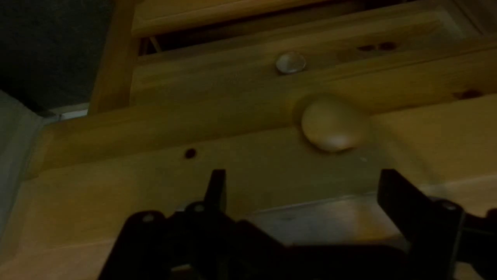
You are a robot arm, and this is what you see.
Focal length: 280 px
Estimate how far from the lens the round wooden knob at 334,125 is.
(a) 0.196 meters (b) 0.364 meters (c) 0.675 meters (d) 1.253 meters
(a) 0.196 meters
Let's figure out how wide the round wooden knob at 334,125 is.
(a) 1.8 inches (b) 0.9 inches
(a) 1.8 inches
